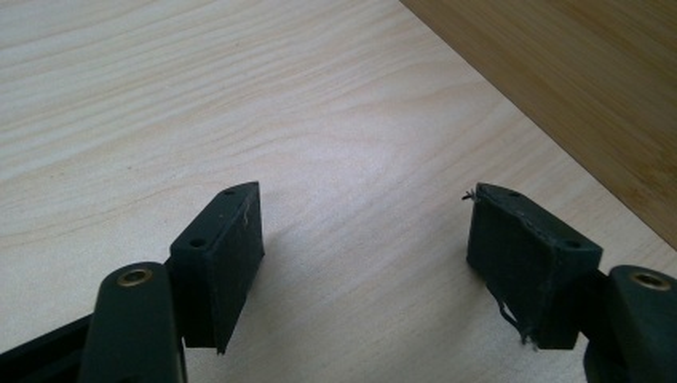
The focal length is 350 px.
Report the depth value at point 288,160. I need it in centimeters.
~12.2 centimeters
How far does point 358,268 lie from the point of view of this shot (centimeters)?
~10.2 centimeters
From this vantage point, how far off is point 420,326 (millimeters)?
~94 millimeters
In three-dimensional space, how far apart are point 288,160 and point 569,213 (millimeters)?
~95 millimeters
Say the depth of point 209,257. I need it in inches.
~2.5 inches
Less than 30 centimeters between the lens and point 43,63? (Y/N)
Y
